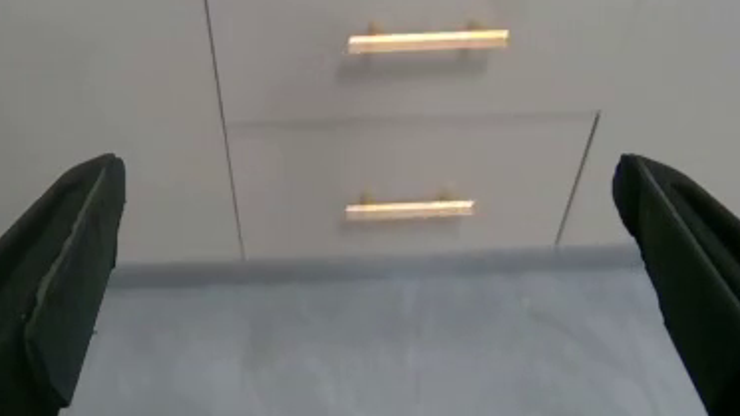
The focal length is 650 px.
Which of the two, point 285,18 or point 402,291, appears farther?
point 402,291

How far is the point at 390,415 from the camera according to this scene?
747 millimetres

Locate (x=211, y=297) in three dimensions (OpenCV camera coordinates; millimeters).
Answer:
(-201, 112, 812)

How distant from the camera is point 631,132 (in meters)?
0.747

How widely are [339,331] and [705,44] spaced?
0.508 meters

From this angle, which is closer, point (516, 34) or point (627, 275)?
point (516, 34)

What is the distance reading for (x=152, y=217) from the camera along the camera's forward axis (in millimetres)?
752

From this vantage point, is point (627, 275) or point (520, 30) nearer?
point (520, 30)

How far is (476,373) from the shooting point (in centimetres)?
78.1

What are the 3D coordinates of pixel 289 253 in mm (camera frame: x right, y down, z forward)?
(-105, 58, 833)

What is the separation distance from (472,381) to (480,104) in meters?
0.321

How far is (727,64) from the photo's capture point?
69.6 centimetres

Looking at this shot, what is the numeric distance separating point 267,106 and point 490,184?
0.285 m

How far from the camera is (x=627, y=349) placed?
80.5cm

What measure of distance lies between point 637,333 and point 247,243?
490 millimetres

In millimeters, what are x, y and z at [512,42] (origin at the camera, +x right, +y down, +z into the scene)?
(137, -162, 640)

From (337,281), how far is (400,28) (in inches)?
13.99

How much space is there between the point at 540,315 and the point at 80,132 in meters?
0.578

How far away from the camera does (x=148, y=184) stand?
0.713 metres

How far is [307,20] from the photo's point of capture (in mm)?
594

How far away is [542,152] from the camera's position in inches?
29.63
